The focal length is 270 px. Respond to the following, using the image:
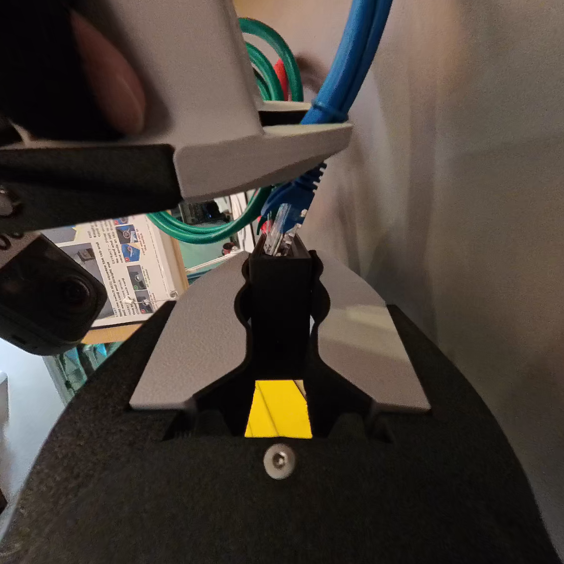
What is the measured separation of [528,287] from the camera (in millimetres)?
76

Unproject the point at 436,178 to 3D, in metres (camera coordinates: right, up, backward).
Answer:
(0.056, 0.038, -0.096)

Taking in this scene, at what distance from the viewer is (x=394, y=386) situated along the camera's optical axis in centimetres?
6.8

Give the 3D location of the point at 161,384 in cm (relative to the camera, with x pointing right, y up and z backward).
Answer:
(-2.9, -2.5, -6.8)

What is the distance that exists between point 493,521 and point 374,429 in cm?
2.4

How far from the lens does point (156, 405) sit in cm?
6.3

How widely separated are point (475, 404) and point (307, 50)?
0.19m

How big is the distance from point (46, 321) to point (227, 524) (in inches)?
5.18

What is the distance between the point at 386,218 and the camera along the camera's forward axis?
4.98 inches

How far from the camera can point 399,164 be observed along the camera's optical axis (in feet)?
0.36

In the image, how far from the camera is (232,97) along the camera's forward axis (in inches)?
2.50

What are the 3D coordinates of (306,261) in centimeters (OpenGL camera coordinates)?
(0.9, 0.8, -10.1)

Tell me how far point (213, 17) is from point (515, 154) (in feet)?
0.27

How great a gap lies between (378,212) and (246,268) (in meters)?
0.07

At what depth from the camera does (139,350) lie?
0.08 m

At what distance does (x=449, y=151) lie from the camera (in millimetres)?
88

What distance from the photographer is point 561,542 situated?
8.6 centimetres

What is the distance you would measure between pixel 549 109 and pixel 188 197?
0.299 ft
